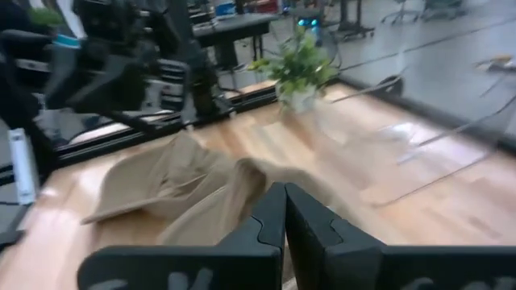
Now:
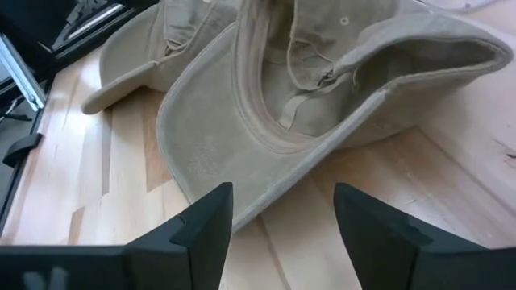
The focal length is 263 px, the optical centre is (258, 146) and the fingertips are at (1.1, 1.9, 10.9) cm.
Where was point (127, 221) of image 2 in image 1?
out of view
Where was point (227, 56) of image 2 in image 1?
[215, 209]
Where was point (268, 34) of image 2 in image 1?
[246, 196]
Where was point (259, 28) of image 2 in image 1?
[241, 192]
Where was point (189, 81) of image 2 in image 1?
[184, 224]
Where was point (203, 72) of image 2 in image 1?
[195, 219]
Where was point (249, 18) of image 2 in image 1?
[235, 185]
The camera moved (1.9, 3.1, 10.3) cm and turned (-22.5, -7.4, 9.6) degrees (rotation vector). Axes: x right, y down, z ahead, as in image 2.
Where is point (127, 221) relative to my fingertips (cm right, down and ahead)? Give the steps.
Match in image 1: out of view, so can't triangulate
Depth: about 22.5 cm
Right of the camera = (x - centre x) * depth / focal length = (127 - 258) * 22.5 / 263 = -11.2 cm
Down from the camera = (y - centre y) * depth / focal length = (221 - 146) * 22.5 / 263 = 6.4 cm
From the fingertips = (right, down, depth) - fingertips = (-11.2, 6.4, 22.5) - (1.1, 1.9, 10.9) = (-12.3, 4.5, 11.6) cm
Between the fingers? no
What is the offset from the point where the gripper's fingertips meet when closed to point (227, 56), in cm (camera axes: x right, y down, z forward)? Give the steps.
Match in image 1: (215, 209)
Lens distortion: small
With the camera's turn undone = (215, 209) rotated by (22.5, 7.4, -9.6) degrees = (252, 108)
Parallax in y = 108 - 56 = 52 px
Pixels from centre = 108 - 146 = -38 px
Depth = (focal length * move down - pixels from centre * move ahead) / parallax = (263 * 3.1 - (-38) * 10.3) / 52 = (815.3 - (-391.4)) / 52 = 1206.7 / 52 = 23.2 cm
Right of the camera = (x - centre x) * depth / focal length = (227 - 258) * 23.2 / 263 = -2.7 cm
Down from the camera = (y - centre y) * depth / focal length = (56 - 146) * 23.2 / 263 = -7.9 cm
From the fingertips = (right, down, depth) - fingertips = (-2.7, -7.9, 23.2) - (1.1, 1.9, 10.9) = (-3.8, -9.8, 12.3) cm
Between the fingers? no
